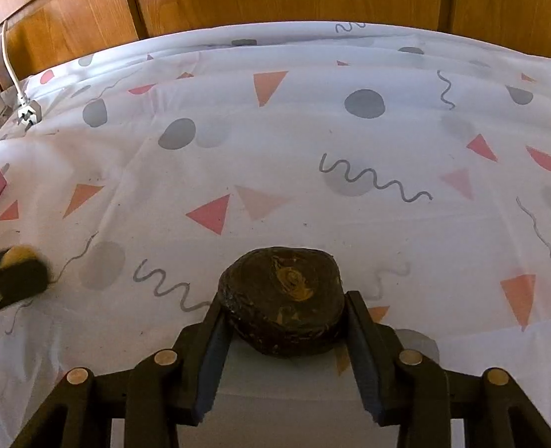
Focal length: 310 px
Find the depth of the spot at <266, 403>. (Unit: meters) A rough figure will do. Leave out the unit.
0.10
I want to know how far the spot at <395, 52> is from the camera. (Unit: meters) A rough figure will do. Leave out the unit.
0.25
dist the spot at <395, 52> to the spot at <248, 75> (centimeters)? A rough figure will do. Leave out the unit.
16
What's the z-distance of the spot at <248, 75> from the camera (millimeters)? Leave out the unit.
206
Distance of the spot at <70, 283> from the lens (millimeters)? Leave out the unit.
139
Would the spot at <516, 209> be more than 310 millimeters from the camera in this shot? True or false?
false
